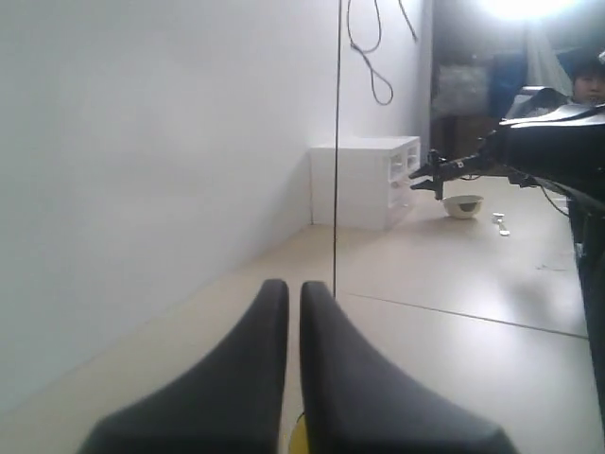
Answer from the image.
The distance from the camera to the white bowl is 4.6 ft.
